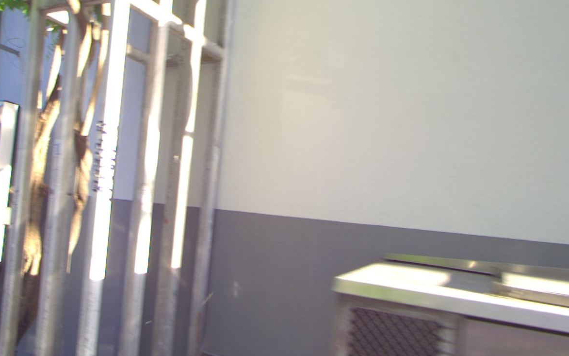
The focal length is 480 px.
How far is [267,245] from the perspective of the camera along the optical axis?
2686 millimetres

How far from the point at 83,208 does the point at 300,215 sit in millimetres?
1204

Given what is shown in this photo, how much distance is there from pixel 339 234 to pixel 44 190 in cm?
156

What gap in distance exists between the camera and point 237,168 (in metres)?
2.83

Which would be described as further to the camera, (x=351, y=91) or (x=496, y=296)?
(x=351, y=91)

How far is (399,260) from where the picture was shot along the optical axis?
2380 mm

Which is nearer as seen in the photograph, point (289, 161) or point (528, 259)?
point (528, 259)

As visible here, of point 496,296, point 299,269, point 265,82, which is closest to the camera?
point 496,296

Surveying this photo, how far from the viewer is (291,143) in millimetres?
2697

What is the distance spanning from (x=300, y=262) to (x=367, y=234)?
394 mm

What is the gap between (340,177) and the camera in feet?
8.40

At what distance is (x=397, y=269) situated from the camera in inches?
91.5

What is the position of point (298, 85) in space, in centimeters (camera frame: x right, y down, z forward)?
(7, -49, 272)

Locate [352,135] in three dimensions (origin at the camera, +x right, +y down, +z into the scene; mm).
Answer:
(351, -213, 2569)

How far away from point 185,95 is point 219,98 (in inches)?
11.5

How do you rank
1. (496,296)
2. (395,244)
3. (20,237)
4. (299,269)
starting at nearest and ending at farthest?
(496,296), (395,244), (299,269), (20,237)

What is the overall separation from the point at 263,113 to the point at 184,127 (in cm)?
50

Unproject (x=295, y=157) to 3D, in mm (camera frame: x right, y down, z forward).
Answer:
(60, -107, 2674)

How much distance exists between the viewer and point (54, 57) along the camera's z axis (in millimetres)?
2463

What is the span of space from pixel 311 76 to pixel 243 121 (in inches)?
18.5

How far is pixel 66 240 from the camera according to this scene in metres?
3.32

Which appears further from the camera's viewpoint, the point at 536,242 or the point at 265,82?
the point at 265,82

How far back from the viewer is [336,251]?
251 centimetres
